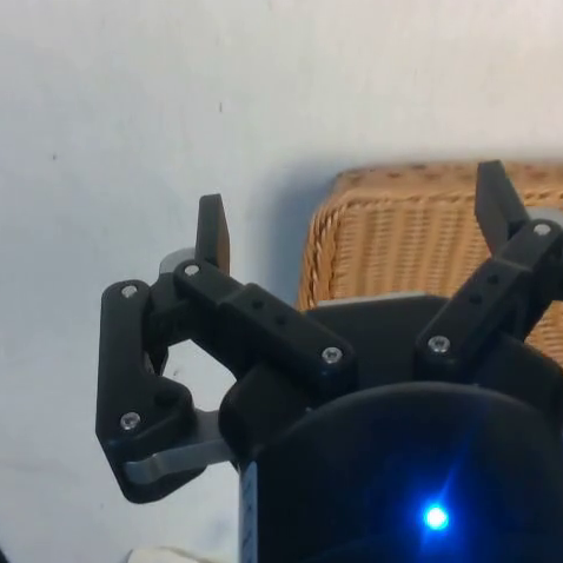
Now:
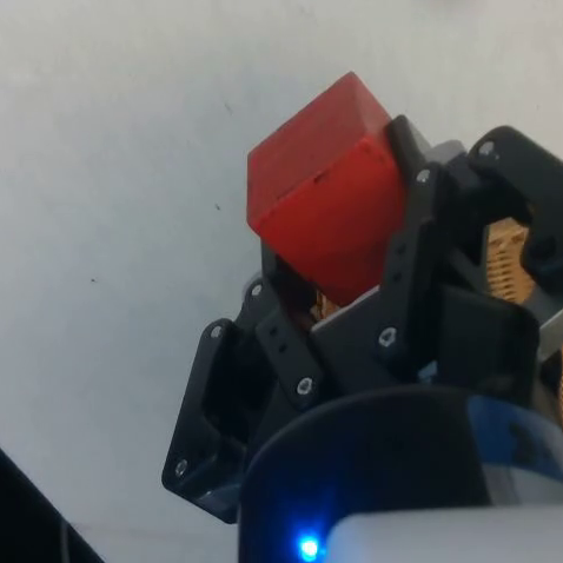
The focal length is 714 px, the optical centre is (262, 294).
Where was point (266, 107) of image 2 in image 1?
[308, 16]
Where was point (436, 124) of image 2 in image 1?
[450, 75]
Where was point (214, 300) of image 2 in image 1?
[181, 203]
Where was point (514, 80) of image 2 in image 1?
[526, 53]
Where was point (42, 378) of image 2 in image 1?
out of view
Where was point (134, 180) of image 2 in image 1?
[144, 57]
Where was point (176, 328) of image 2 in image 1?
[129, 224]
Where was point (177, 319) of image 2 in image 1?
[133, 216]
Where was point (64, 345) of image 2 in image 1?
out of view
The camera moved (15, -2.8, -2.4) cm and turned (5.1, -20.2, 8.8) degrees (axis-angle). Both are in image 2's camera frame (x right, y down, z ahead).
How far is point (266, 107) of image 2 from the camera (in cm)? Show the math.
Same point in image 1: (308, 16)
Lens distortion: small
Corrected for the turn = (308, 16) rotated by (-5.1, 20.2, -8.8) degrees = (529, 45)
Shift in x = 529 - 266 = 263 px
Pixels from centre = 529 - 262 = 267 px
Depth = (focal length · move right - pixels from centre · move ahead) / shift = (714 · 15 - 267 · (-2.4)) / 263 = (10710 - (-640.8)) / 263 = 11350.8 / 263 = 43.2 cm
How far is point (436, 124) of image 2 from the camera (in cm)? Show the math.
Same point in image 1: (450, 75)
Lens distortion: small
Corrected for the turn = (450, 75) rotated by (-5.1, 20.2, -8.8) degrees = (710, 63)
Shift in x = 710 - 436 = 274 px
Pixels from centre = 710 - 262 = 448 px
Depth = (focal length · move right - pixels from centre · move ahead) / shift = (714 · 15 - 448 · (-2.4)) / 274 = (10710 - (-1075.2)) / 274 = 11785.2 / 274 = 43.0 cm
